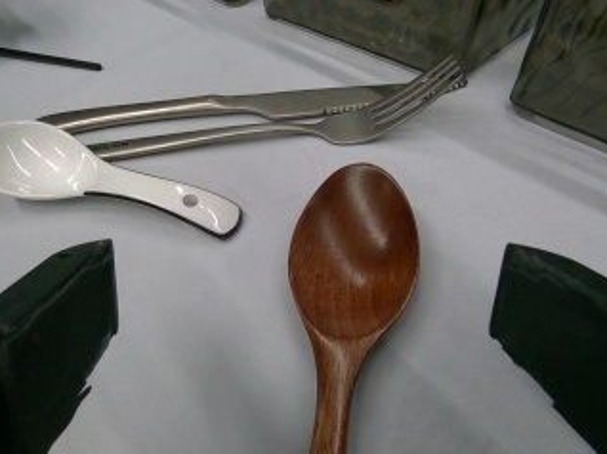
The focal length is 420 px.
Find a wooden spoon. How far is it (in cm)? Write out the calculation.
Pixel: (354, 254)
Edge pixels: (298, 308), (403, 308)
Size in the image = 403 − 298 = 105 px
Physical size ≈ 3.1 cm
Depth = focal length × physical size ÷ size in the image = 420 × 3.1 ÷ 105 = 12.4 cm
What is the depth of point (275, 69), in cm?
23.7
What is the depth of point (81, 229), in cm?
17.8
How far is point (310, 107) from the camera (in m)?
0.203
